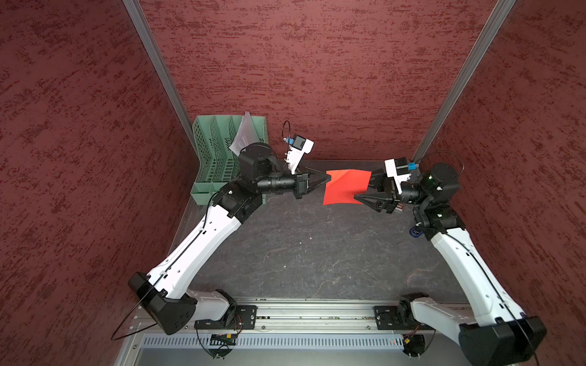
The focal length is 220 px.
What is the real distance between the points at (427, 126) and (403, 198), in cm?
72.5
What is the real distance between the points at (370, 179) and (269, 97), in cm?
61.5
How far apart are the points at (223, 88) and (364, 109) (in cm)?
63.6
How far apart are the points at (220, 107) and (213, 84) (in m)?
0.106
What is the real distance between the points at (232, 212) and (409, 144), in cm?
106.4
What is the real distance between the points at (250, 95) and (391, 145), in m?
0.762
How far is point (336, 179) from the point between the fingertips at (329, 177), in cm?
2.0
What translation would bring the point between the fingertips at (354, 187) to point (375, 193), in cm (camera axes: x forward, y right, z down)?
-4.0, 4.3, 1.3
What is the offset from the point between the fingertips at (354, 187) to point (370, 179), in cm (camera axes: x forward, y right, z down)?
2.6, 5.2, -2.1
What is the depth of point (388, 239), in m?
0.949
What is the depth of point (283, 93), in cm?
96.3
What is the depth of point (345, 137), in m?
1.146
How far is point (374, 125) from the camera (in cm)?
109.2
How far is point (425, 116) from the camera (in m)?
1.052
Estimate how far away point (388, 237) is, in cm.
95.6
